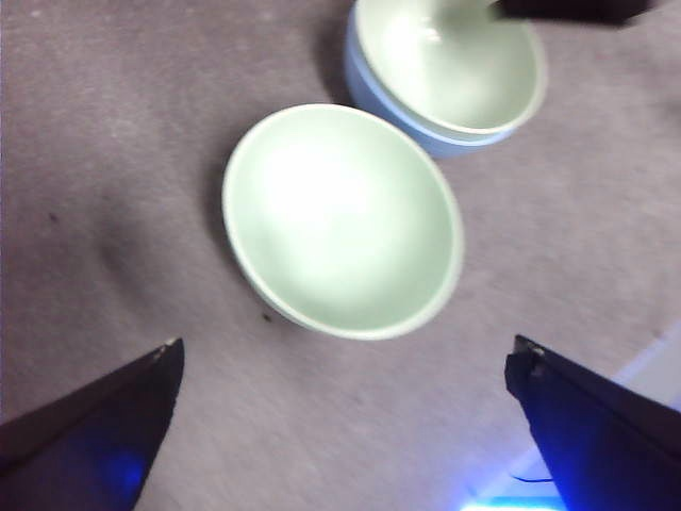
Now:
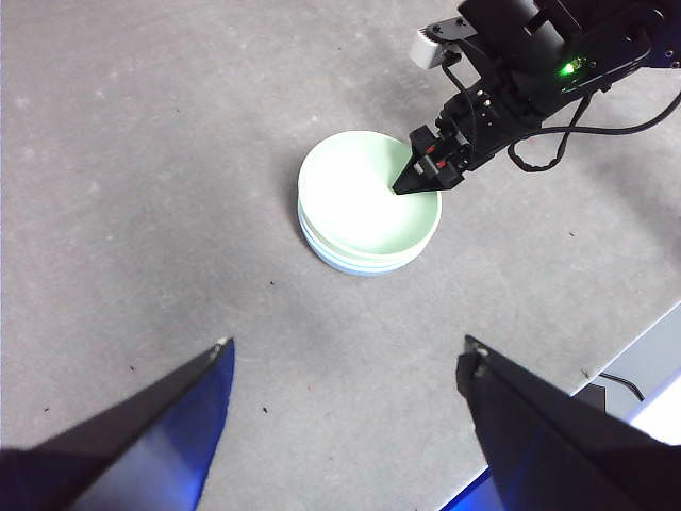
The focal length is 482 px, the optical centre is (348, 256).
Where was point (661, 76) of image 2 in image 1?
out of view
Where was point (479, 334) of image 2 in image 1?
[545, 266]
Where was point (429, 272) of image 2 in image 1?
[491, 176]
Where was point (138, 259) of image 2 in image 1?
[86, 61]
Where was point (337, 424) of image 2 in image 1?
[367, 352]
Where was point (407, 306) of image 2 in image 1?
[463, 213]
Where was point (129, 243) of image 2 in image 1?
[73, 35]
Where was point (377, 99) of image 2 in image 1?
out of view
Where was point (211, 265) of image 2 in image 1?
[200, 98]
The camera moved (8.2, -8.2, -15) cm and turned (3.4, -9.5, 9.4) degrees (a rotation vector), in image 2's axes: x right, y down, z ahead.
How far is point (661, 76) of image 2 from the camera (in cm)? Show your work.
Same point in image 1: out of view, so can't triangulate
Depth by eye ≈ 72.6 cm
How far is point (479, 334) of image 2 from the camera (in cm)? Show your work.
Same point in image 1: (545, 266)
Lens distortion: small
With the camera's turn undone = (545, 266) rotated by (-3.4, 9.5, -9.4) degrees = (647, 255)
Parallax in x = 647 - 479 = 168 px
Pixels from centre = 647 - 348 = 299 px
Depth = (focal length · move right - pixels from centre · move ahead) / parallax = (482 · 8.2 - 299 · (-15)) / 168 = (3952.4 - (-4485)) / 168 = 8437.4 / 168 = 50.2 cm
